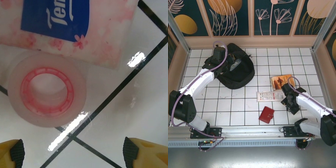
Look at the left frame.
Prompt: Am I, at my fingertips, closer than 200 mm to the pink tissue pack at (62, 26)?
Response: yes

